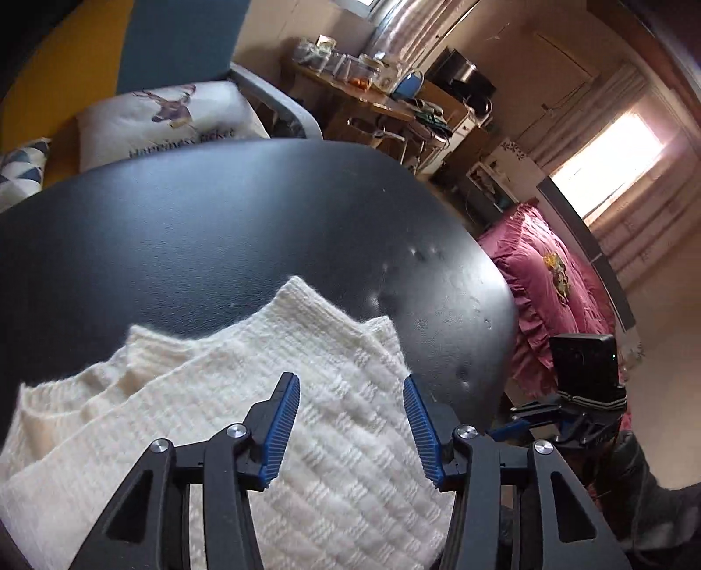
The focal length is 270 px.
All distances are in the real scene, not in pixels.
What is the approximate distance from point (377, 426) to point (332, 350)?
0.073 m

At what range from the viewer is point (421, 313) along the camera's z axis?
331 millimetres

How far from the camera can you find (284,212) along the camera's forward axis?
0.308 meters

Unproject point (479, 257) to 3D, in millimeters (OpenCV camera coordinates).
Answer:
(272, -105, 514)

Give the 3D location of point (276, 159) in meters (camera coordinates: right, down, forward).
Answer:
(-0.113, -0.227, 0.360)

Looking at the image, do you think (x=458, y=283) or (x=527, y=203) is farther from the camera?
(x=527, y=203)

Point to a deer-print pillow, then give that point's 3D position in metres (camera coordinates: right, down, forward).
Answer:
[167,118], at (-0.425, -0.438, 0.398)

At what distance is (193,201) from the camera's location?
9.78 inches

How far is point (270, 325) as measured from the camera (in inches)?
8.22

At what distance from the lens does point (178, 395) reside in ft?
0.480

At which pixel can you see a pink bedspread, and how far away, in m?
(548, 280), 0.749 m

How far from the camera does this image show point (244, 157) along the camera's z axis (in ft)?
1.075

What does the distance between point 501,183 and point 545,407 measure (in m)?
2.588

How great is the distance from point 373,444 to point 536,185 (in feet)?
9.331

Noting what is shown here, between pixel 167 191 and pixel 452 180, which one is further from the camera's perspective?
pixel 452 180

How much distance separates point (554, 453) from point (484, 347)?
13.20 inches

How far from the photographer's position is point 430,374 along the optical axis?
286mm

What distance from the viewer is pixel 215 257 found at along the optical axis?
23.2cm

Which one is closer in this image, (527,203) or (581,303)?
(581,303)
